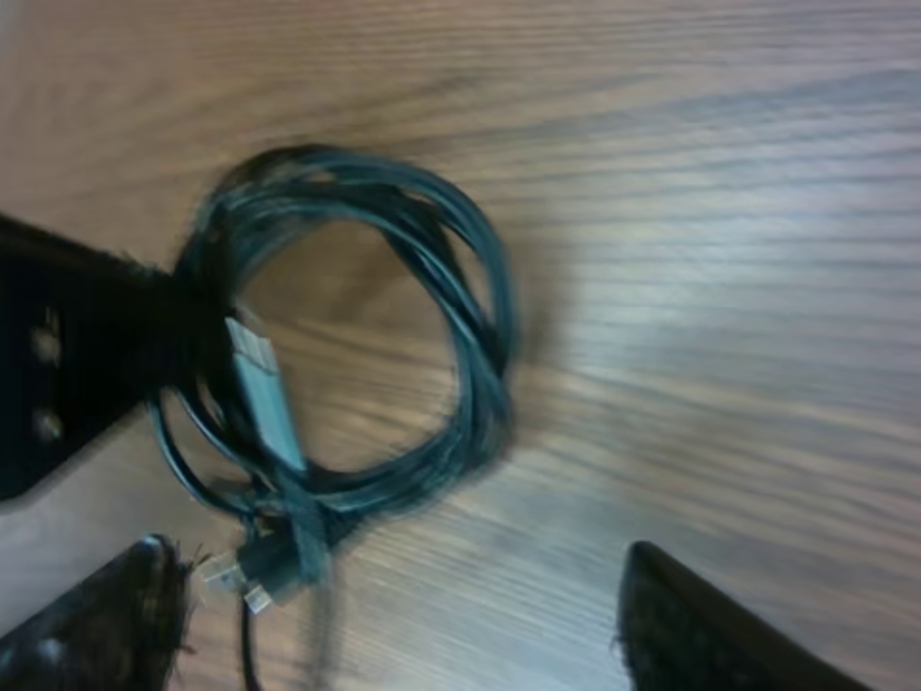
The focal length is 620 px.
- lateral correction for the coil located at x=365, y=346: left
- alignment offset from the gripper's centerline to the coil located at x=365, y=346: left: 2 cm, then down: 5 cm
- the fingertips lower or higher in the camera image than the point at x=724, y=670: higher
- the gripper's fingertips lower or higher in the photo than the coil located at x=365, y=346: lower
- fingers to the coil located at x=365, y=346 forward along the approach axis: 20 cm
